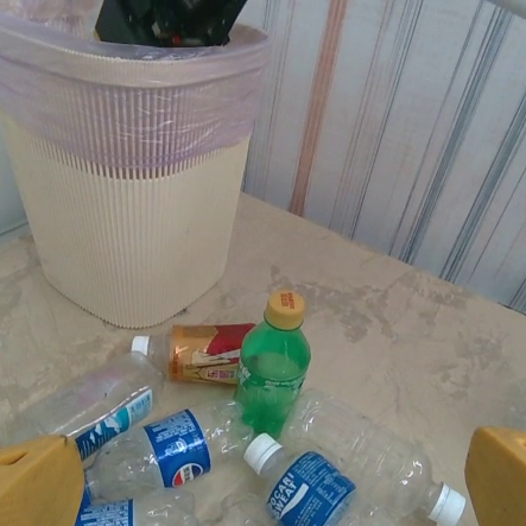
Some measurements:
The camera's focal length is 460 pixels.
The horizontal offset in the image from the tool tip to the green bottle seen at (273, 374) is 0.4 cm right.
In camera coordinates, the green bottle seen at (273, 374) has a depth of 38.8 cm.
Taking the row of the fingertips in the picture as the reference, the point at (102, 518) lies below it.
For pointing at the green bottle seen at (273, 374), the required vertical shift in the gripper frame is down.
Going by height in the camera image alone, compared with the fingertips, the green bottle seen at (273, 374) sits higher.
